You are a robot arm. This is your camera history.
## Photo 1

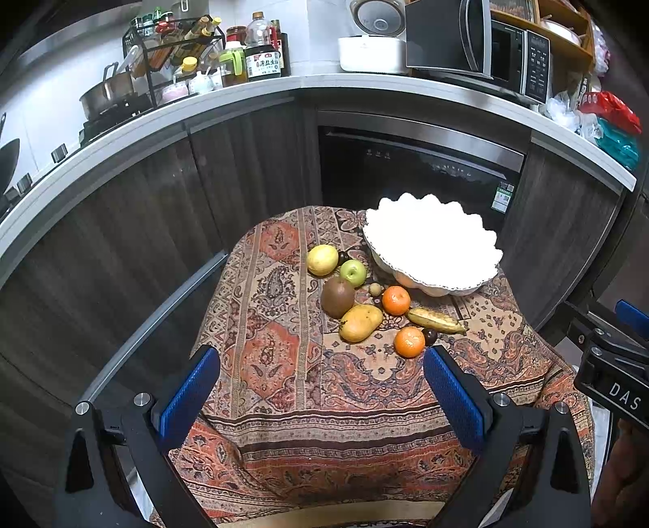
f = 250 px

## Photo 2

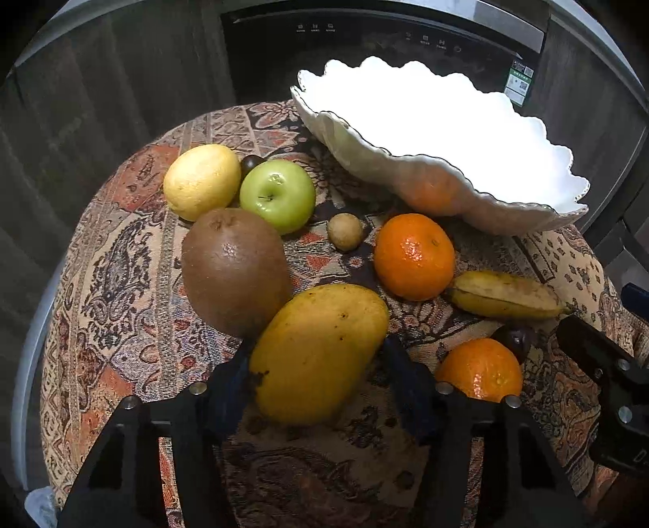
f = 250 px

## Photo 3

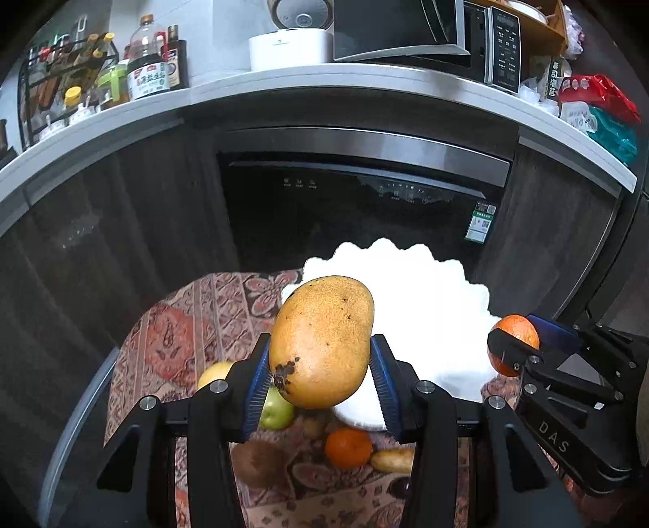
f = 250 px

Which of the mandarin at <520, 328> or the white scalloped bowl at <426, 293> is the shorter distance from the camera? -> the mandarin
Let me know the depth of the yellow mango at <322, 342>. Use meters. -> roughly 0.095 metres
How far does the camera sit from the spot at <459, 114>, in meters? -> roughly 0.292 metres
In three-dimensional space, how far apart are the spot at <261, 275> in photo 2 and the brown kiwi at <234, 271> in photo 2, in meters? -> roughly 0.011 metres
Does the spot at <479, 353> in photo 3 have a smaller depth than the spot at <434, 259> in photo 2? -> no
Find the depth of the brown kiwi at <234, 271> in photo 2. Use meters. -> roughly 0.088 metres
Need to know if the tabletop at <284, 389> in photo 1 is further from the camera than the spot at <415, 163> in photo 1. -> no
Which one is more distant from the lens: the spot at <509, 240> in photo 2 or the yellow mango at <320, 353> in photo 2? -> the spot at <509, 240> in photo 2
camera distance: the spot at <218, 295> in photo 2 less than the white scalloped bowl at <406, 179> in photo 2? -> yes
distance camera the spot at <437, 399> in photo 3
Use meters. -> roughly 0.065 metres
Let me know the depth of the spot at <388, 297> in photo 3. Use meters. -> roughly 0.371 metres
